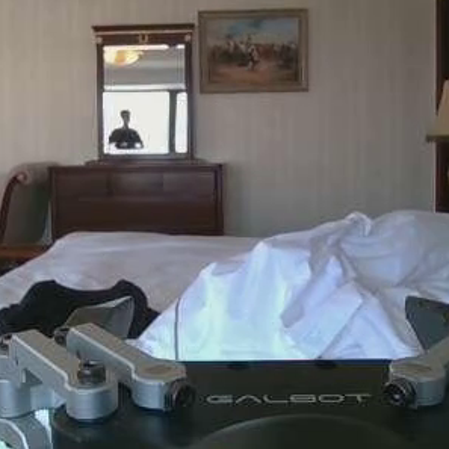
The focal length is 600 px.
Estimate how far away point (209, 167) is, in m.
3.92
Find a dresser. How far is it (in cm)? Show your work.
Position in the image: (173, 198)
Opposite edges: (50, 200), (222, 197)
Span in the image = √((222 − 50)² + (200 − 197)²) = 172 px
Real span ≈ 114.7 cm
Depth = focal length × real span ÷ span in the image = 600 × 114.7 ÷ 172 = 400.1 cm
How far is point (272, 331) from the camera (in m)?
0.85
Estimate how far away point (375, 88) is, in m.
4.36
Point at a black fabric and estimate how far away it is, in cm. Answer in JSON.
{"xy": [46, 307], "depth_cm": 115.4}
